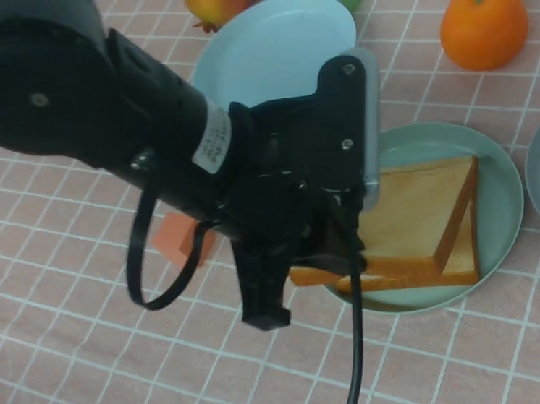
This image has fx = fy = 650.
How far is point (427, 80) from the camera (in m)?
0.629
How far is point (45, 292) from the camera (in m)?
0.667
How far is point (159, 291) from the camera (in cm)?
61.5
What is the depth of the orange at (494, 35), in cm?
56.7
